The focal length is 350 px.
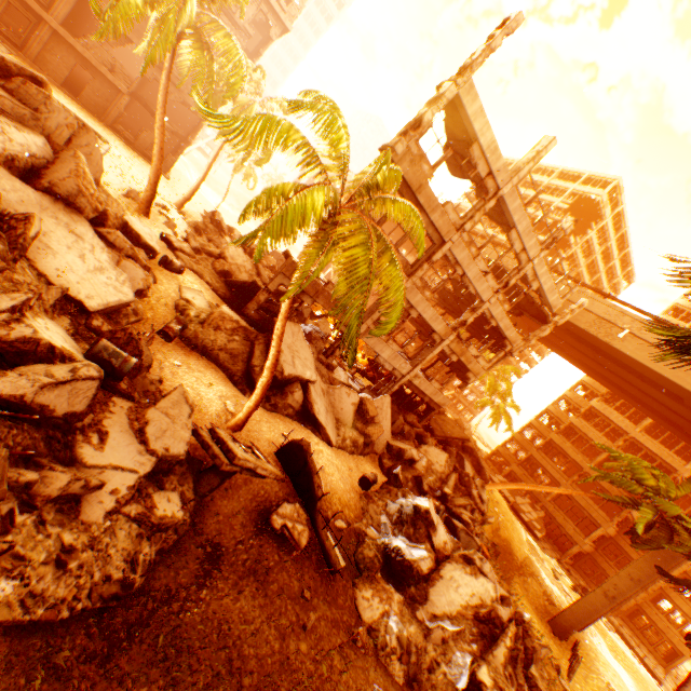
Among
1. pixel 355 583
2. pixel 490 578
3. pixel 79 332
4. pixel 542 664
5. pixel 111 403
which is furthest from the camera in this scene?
pixel 542 664

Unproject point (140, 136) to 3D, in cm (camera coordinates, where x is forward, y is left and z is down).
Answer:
(2778, 1645, -1680)

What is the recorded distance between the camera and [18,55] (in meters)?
23.0

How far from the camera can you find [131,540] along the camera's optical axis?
19.4 ft

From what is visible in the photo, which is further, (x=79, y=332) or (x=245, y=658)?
(x=79, y=332)

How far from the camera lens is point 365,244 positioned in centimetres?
764

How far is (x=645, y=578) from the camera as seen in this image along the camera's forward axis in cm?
2255

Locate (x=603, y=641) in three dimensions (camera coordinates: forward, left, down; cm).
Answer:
(2681, -1998, 2300)

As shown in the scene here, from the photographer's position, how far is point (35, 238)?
24.2 ft

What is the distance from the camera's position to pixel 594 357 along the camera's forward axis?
3192 centimetres

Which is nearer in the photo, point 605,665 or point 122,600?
point 122,600

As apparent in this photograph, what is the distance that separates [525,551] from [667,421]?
1701 centimetres

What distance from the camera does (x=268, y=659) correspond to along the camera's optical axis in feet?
20.7

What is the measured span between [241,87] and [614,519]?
154 ft

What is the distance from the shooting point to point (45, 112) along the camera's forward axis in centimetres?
966

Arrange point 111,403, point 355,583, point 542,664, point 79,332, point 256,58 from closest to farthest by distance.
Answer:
point 111,403 < point 79,332 < point 355,583 < point 542,664 < point 256,58

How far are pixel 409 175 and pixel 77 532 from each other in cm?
1432

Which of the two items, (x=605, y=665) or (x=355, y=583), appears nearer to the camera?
(x=355, y=583)

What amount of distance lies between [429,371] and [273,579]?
35.5 m

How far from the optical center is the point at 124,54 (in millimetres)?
42156

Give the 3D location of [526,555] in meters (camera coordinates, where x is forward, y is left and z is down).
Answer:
(27.94, -14.62, 16.98)

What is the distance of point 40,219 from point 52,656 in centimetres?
808

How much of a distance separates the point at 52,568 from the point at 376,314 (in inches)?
549
